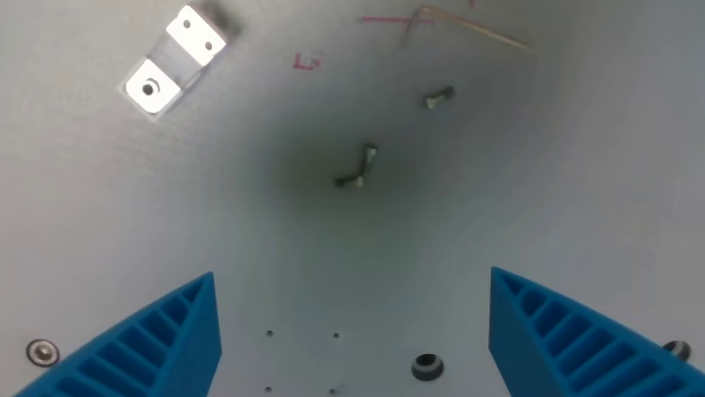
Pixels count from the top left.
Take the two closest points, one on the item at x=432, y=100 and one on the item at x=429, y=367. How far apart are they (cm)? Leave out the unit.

14

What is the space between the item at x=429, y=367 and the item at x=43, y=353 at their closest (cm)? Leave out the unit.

19

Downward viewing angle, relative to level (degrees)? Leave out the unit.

71

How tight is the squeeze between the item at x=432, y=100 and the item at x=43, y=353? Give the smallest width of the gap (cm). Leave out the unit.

24

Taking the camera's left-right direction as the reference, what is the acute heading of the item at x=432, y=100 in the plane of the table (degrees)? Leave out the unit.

25

